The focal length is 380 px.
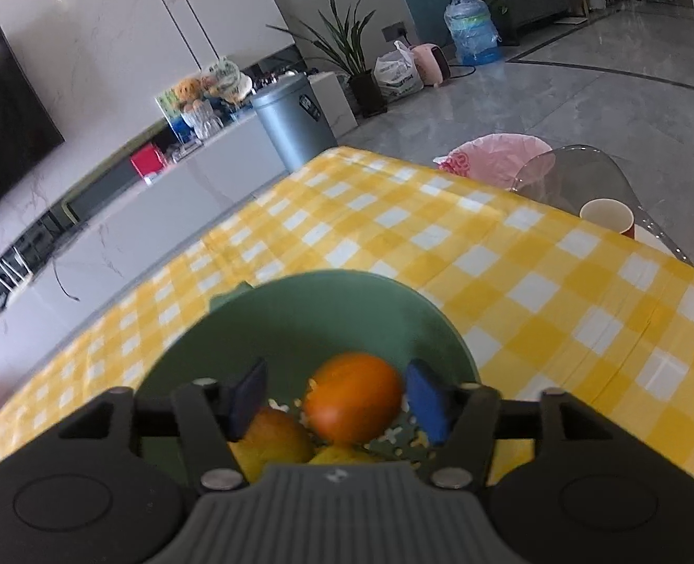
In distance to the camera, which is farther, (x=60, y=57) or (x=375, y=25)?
(x=375, y=25)

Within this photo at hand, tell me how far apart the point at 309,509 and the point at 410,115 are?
1.82m

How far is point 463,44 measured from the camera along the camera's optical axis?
1.86 m

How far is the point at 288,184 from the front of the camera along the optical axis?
531 millimetres

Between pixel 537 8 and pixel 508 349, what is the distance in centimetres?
283.8

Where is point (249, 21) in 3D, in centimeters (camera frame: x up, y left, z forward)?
(124.4, 46.1, 153.3)

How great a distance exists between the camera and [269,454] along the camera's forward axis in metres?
0.17

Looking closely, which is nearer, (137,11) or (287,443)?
(287,443)

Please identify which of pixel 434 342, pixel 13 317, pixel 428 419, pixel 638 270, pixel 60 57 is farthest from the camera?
pixel 13 317

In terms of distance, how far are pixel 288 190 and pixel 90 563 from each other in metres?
0.51

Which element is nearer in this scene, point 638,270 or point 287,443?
point 287,443

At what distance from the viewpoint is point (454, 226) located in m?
0.33

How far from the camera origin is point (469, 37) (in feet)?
5.92

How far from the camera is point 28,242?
1407 millimetres

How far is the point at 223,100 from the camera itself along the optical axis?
1588 millimetres

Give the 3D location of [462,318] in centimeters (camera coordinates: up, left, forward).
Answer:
(-2.5, -7.8, 25.5)

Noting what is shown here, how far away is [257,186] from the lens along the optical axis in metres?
1.65

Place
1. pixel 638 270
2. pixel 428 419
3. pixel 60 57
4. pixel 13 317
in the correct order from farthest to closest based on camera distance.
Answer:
pixel 13 317 → pixel 60 57 → pixel 638 270 → pixel 428 419

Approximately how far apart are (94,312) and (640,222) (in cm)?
188.4

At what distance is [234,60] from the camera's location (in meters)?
1.59

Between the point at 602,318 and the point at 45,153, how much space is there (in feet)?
6.19

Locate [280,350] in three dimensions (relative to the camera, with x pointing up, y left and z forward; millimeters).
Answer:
(-43, 42, 243)

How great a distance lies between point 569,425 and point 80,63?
6.365 ft
